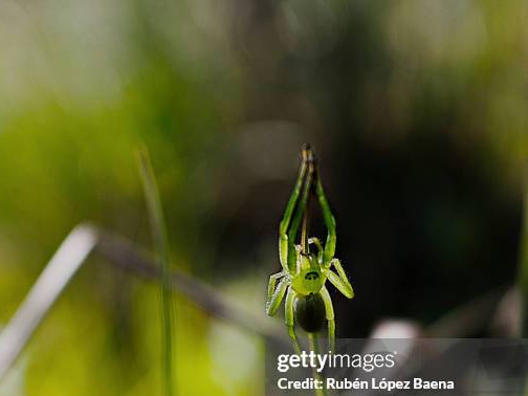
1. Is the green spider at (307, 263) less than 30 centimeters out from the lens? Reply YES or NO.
YES.
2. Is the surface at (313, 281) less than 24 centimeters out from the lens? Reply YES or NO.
YES.
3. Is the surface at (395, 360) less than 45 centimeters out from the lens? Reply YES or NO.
YES.
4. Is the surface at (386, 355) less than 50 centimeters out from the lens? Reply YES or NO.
YES.
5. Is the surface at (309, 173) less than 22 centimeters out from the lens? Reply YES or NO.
YES.
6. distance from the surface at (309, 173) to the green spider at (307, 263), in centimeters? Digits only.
1.2
